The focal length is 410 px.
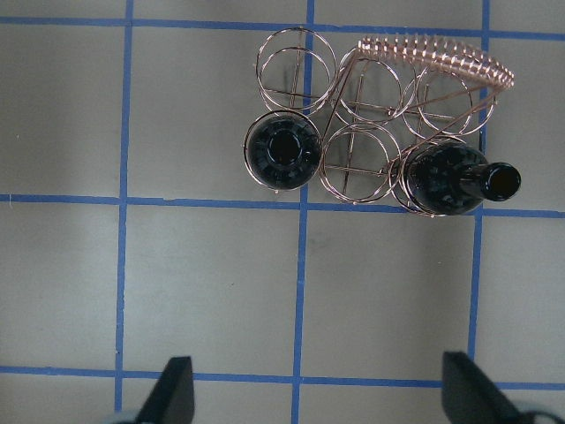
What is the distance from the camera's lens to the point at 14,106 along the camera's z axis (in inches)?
21.52

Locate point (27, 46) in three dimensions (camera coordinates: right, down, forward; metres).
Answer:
(-0.349, -0.219, 0.544)

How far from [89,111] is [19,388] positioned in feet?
1.29

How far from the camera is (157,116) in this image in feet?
1.79

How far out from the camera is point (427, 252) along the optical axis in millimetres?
553

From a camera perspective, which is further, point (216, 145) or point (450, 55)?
point (216, 145)

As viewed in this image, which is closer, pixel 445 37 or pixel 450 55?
pixel 450 55

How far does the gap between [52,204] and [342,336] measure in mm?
432

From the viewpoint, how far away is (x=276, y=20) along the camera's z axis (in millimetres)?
542

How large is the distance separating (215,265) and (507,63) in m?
0.48

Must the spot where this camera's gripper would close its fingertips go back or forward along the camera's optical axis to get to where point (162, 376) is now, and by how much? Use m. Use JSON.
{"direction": "back", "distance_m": 0.031}

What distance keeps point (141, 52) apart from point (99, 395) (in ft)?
1.54

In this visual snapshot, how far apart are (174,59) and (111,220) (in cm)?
23.2

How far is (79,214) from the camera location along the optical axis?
552 millimetres

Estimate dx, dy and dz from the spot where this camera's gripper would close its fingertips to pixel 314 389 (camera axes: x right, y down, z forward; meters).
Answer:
(0.026, 0.188, 0.400)

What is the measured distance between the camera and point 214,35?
0.54 meters

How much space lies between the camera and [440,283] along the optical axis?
1.820ft

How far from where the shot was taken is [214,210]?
55.1cm

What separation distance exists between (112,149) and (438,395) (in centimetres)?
55.6

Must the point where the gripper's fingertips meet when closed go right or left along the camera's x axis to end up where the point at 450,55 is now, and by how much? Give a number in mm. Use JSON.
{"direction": "right", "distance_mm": 79}

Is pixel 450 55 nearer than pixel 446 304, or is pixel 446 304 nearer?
pixel 450 55

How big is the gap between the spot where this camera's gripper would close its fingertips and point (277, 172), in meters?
0.24

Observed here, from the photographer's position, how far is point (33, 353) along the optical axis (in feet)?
1.83

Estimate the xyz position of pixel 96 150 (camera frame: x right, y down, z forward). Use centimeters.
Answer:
(-25.7, -7.9, 54.9)

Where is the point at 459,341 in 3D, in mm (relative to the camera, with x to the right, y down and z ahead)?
(235, 181, 558)
